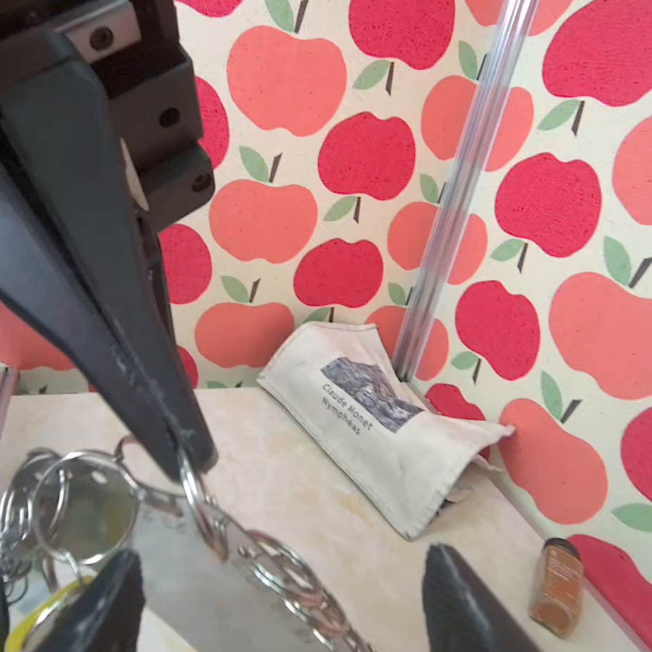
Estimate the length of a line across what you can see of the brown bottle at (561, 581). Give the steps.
True size ≈ 10.3 cm
Edges: (551, 631), (569, 542)
Apparent size = √((569 - 551)² + (631 - 542)²) = 91 px
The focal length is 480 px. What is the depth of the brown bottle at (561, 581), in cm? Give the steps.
Distance from the camera = focal length × true size / apparent size = 480 × 10.3 / 91 = 54.3 cm
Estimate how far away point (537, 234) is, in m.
0.747
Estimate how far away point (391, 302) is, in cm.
96.3
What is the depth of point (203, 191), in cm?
15.8
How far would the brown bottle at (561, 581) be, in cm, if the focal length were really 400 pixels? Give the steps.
Distance from the camera = focal length × true size / apparent size = 400 × 10.3 / 91 = 45.3 cm
